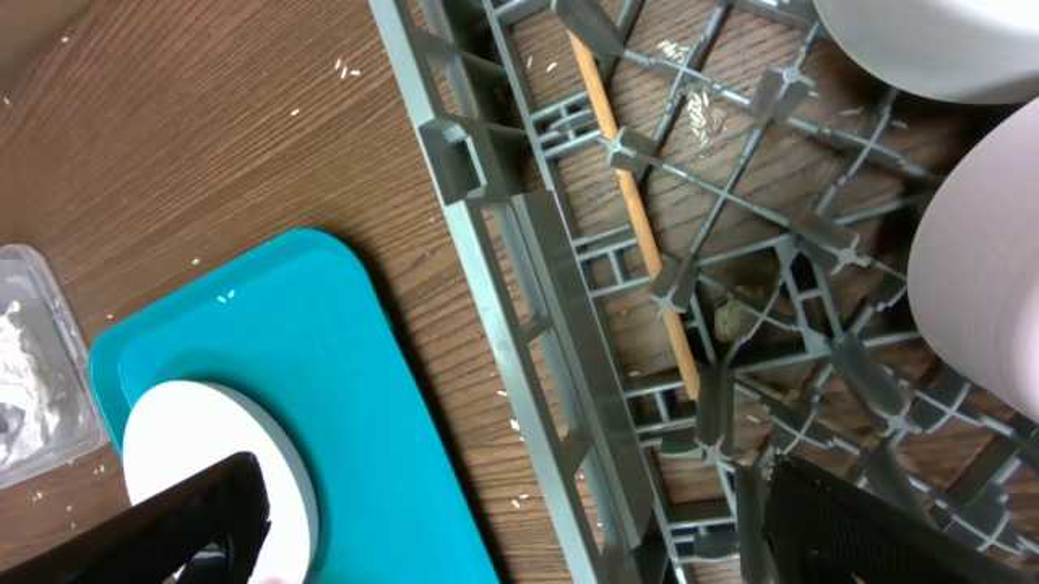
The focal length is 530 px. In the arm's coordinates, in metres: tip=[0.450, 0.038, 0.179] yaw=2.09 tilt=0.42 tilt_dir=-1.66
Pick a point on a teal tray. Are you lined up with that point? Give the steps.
Teal tray: pixel (289, 341)
Where the gripper would land: (644, 293)
Error right in the picture: about -0.234 m
Error up in the picture: about -0.051 m
Picture right, in the arm's axes = (cos(yaw), sin(yaw)) = (cos(2.09), sin(2.09)) = (-0.496, 0.868)
Picture up, in the arm's axes = (-sin(yaw), cos(yaw)) = (-0.868, -0.496)
Move = error right * picture right + error up * picture up = -0.234 * (-0.496, 0.868) + (-0.051) * (-0.868, -0.496) = (0.160, -0.178) m
Goal = tip + move = (0.450, 0.038) + (0.160, -0.178) = (0.610, -0.140) m
Distance to move = sqrt(0.160^2 + (-0.178)^2) = 0.239 m
Lined up (within 0.02 m)? 0.239 >= 0.02, so no
